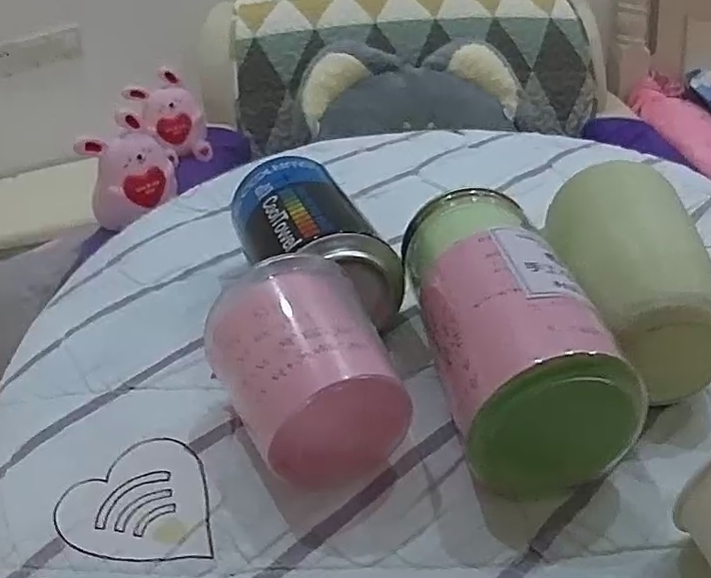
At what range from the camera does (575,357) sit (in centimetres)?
18.1

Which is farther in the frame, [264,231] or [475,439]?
[264,231]

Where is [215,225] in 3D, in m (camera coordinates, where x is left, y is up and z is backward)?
(0.093, 0.044, -0.409)

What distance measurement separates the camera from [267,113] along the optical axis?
3.526ft

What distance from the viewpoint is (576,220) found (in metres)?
0.274

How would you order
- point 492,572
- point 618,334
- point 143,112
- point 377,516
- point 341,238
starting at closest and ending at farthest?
point 492,572, point 377,516, point 618,334, point 341,238, point 143,112

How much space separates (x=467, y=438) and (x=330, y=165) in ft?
1.072

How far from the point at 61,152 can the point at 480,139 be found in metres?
1.181

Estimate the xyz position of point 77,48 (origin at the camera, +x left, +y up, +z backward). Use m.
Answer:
(0.604, 0.569, -1.222)

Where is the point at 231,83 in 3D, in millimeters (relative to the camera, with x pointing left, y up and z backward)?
(219, 384, -1080)

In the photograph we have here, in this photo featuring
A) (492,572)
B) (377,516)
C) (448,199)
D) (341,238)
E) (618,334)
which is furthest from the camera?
(448,199)

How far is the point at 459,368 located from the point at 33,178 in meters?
1.400

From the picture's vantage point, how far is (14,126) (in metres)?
1.315

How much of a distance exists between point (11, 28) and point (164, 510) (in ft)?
4.579

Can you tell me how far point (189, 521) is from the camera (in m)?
0.205

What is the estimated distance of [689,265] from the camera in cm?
23.1

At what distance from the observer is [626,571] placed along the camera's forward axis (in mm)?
178

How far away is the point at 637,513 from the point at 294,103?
3.139ft

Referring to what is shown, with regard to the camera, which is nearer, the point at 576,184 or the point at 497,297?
the point at 497,297

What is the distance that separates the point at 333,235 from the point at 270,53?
90.9 centimetres

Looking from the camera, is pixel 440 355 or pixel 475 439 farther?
pixel 440 355

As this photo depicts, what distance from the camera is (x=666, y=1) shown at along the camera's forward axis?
3.590ft

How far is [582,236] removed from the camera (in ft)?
0.870
